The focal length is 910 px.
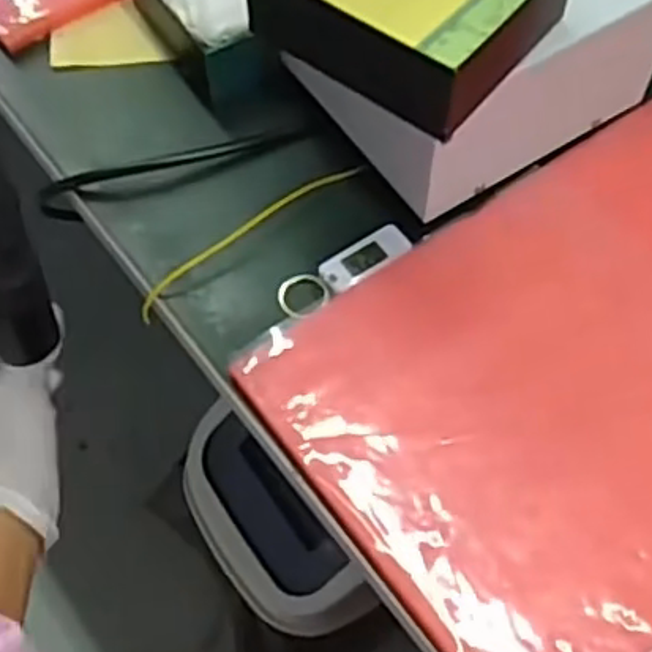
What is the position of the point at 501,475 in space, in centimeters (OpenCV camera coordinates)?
(7.7, 6.6, 39.3)

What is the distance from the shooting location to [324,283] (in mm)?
448

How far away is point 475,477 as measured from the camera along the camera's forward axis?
394 millimetres

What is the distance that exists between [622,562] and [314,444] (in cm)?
14.1

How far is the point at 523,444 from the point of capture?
0.399m

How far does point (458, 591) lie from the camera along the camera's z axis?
0.370 m

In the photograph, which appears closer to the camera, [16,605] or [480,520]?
[480,520]

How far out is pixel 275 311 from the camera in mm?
450

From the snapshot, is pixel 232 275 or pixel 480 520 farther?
pixel 232 275

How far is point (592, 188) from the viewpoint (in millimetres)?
465

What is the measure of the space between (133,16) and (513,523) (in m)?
0.368

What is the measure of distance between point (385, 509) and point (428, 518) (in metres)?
0.019

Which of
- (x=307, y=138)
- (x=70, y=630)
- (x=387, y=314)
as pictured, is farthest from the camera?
(x=70, y=630)

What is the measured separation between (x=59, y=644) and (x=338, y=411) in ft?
2.741

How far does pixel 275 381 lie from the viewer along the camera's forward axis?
424mm

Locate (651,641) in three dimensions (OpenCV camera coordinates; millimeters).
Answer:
(131, 127, 356)

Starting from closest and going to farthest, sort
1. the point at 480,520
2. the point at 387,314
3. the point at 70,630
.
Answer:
the point at 480,520 → the point at 387,314 → the point at 70,630

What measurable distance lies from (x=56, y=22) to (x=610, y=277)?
35.0 centimetres

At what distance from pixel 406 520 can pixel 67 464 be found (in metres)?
0.852

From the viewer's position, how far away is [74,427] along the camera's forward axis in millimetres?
1163

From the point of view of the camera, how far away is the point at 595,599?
14.46 inches

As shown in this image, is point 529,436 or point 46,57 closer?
point 529,436

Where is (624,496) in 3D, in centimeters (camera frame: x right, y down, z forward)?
(12.9, 7.4, 38.6)
